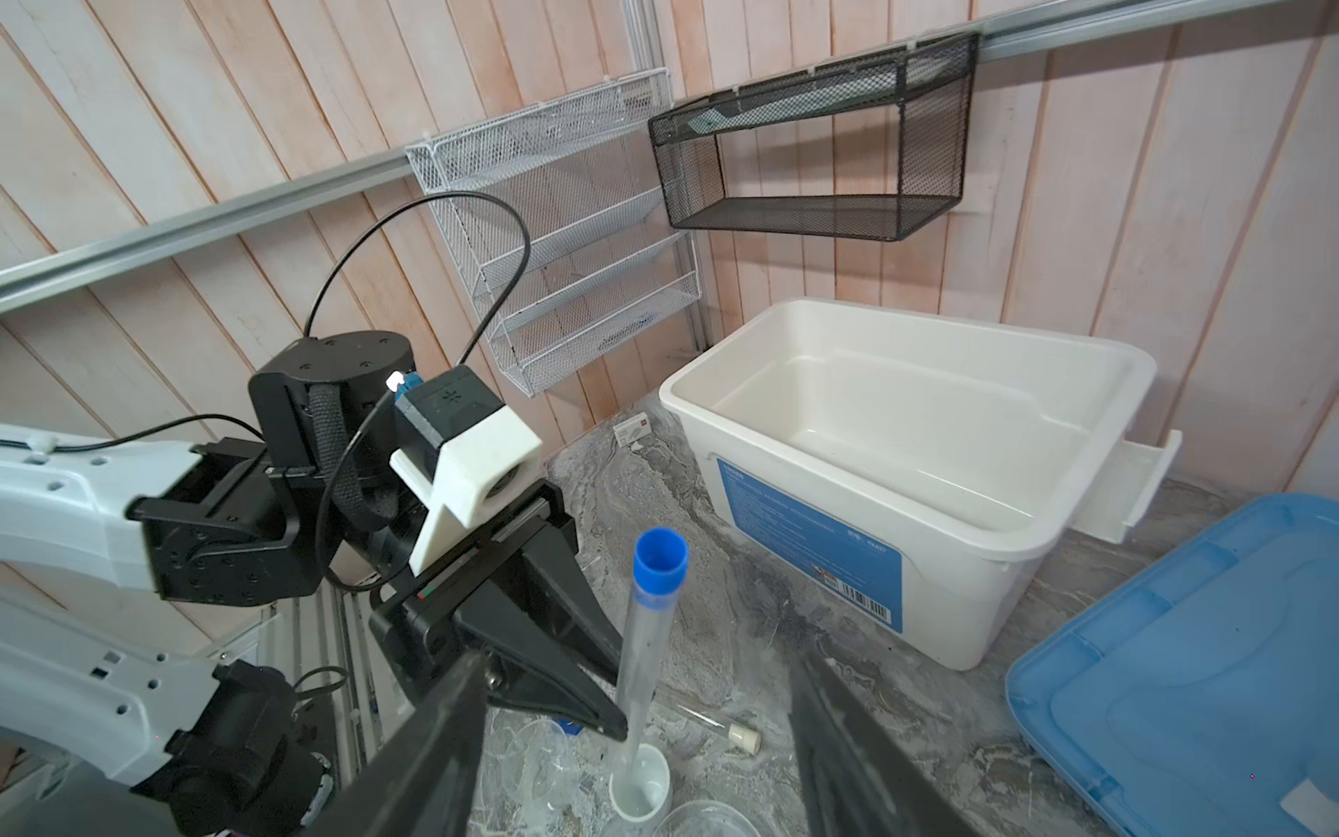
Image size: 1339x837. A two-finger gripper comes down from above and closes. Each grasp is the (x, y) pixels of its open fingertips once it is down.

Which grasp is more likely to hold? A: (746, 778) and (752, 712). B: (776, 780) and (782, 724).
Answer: A

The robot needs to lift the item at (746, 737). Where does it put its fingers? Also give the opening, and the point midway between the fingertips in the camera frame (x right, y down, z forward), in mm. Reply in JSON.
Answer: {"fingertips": [[743, 771], [750, 716]], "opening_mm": 36, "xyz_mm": [86, 243, 363]}

